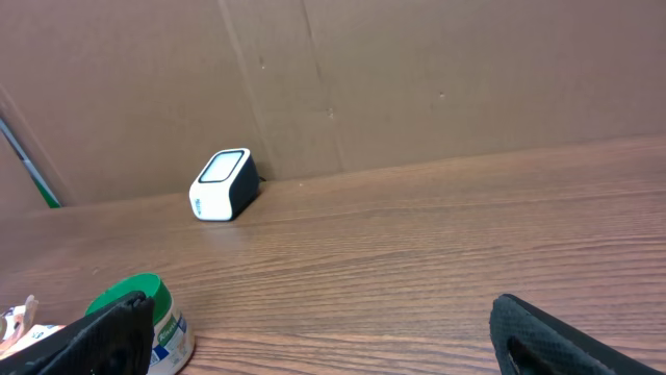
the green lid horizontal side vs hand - Left.
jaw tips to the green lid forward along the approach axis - 17.4 centimeters.
